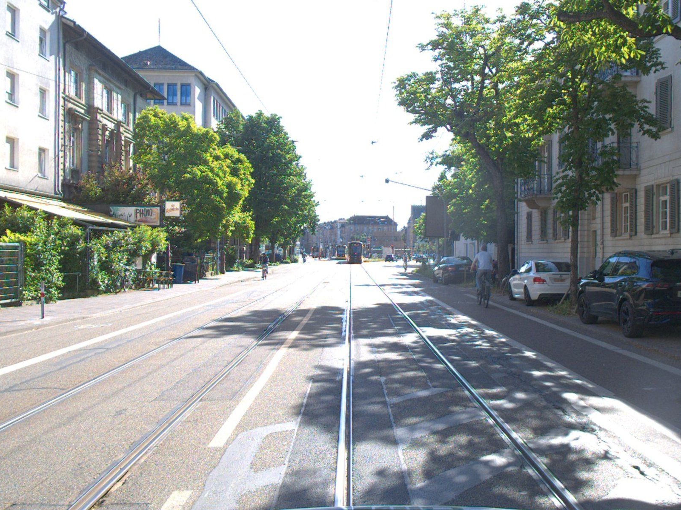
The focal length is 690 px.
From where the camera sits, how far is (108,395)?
7581 millimetres

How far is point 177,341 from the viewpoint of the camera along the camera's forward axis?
1221 centimetres

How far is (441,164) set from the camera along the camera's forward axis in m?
45.4

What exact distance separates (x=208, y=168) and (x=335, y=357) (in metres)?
33.9

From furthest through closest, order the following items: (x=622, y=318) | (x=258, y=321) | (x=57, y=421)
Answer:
1. (x=258, y=321)
2. (x=622, y=318)
3. (x=57, y=421)

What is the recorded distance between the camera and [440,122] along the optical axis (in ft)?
86.1

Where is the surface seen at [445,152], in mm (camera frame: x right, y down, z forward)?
(6940, -6444, 45135)

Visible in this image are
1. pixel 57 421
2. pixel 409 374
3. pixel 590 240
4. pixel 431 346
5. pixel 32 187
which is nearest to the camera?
pixel 57 421

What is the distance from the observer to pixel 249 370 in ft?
29.9

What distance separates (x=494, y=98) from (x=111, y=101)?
27.8 meters

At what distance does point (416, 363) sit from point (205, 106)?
2791 inches

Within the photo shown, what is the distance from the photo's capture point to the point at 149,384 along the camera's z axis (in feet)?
26.6

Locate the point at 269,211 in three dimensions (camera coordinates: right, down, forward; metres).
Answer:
(-7.13, -4.25, 69.91)

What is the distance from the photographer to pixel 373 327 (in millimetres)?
14433

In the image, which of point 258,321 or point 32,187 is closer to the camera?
point 258,321

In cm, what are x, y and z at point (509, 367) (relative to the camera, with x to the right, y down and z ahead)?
(232, 147, 932)

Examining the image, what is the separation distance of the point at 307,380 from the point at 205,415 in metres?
1.98

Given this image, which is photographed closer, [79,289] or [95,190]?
[79,289]

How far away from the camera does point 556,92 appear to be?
17779mm

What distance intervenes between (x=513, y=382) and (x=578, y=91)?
13.2 metres

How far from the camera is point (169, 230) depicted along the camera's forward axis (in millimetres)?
37272

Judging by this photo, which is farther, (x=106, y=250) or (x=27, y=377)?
(x=106, y=250)

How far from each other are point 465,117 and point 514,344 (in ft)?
51.5
